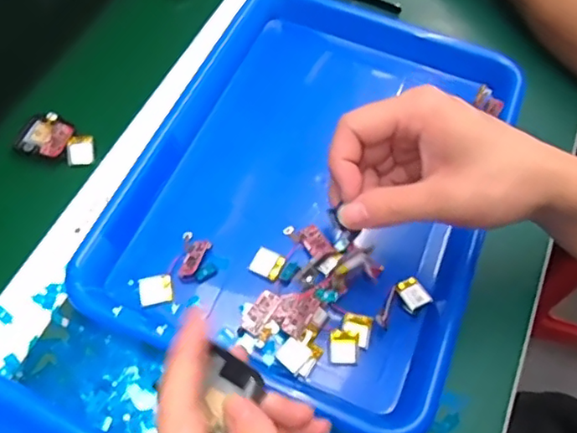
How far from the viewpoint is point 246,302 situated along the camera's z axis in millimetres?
395

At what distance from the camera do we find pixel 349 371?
0.377 metres

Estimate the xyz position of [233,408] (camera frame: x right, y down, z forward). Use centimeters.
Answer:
(-2.5, 8.8, 26.6)

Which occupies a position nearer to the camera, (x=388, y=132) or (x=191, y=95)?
(x=388, y=132)

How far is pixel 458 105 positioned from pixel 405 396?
0.187 meters

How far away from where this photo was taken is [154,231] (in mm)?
423

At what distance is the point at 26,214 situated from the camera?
1.426 feet

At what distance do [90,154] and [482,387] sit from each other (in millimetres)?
333

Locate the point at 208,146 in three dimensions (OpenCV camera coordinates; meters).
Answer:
(-0.064, -0.055, 0.457)

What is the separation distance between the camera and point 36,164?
445 mm

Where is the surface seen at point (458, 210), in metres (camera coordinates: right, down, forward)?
(0.087, -0.003, 0.292)

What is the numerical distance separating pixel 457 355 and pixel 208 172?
0.229 metres

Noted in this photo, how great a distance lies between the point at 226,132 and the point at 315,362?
0.199 metres

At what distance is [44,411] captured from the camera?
1.108ft

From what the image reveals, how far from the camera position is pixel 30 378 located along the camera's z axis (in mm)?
370

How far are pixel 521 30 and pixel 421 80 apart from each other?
0.388ft

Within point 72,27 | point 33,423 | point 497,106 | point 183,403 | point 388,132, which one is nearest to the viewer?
point 183,403

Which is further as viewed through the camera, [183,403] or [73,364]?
[73,364]

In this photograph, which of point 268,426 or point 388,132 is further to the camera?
point 388,132

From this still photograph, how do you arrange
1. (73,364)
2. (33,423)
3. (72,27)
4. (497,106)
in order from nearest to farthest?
(33,423)
(73,364)
(497,106)
(72,27)

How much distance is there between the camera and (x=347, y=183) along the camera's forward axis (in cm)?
30.9

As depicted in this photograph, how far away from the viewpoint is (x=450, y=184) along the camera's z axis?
0.945 feet

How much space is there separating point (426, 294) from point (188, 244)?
0.171 m
